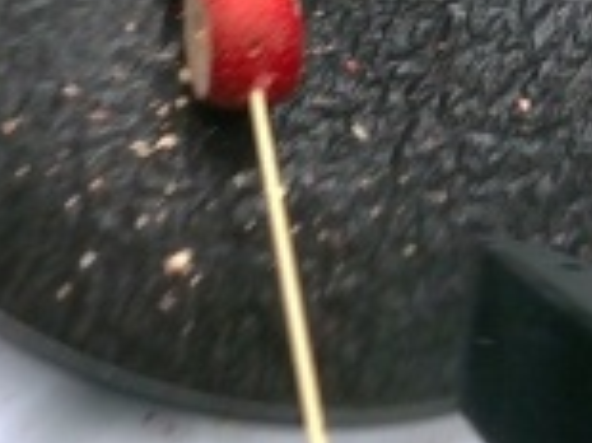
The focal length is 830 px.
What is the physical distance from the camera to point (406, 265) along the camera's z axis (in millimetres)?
176

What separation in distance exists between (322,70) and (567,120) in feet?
0.180

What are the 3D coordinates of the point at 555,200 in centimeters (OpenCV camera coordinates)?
(5.2, -0.4, 19.3)

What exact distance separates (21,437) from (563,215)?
0.120 m

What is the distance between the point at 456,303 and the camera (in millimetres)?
171

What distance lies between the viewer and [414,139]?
0.198m

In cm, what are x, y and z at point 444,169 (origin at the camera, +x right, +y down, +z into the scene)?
(3.1, -1.1, 19.4)

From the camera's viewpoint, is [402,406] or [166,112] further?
[166,112]

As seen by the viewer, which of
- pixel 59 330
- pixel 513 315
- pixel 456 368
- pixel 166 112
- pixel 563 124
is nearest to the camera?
pixel 513 315

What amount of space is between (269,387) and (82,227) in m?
0.047

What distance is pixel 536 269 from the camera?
99mm

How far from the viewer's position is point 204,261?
6.44 inches

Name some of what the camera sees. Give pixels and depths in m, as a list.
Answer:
- skewer [296, 341]: 0.153 m

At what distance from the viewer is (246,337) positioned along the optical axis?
6.06 inches

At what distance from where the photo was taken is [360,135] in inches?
7.65

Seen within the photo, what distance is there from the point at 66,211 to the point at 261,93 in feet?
0.164

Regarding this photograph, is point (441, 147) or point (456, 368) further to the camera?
point (441, 147)

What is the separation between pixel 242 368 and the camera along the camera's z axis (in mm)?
148
